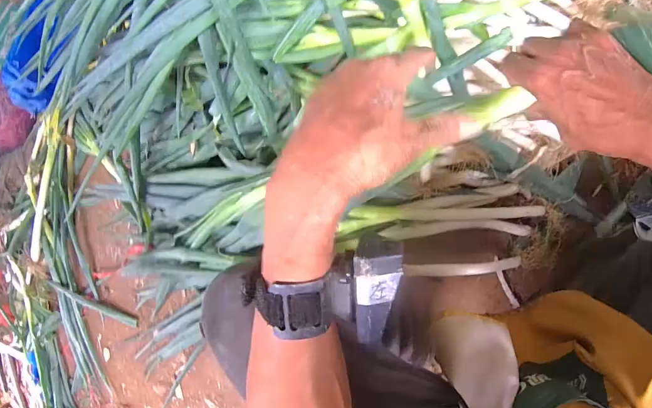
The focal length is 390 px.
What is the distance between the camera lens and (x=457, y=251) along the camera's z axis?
0.692m

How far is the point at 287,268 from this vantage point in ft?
0.692

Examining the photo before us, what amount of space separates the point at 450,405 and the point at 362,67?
0.304m

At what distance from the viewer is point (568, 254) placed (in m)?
0.587

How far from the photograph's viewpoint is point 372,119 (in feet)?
0.689

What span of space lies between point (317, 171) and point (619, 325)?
367mm

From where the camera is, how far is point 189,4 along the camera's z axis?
0.475 meters

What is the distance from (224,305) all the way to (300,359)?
8.7 cm

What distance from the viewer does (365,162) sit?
0.205m

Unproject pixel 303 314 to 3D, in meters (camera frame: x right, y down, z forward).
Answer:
(-0.014, 0.062, 0.214)

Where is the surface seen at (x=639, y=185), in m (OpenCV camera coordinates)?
(0.235, -0.019, 0.223)

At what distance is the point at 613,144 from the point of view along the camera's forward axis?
0.645ft

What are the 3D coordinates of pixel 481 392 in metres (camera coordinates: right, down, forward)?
(0.149, 0.189, 0.330)

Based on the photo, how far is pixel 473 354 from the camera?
14.20 inches

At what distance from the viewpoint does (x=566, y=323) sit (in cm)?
38.8
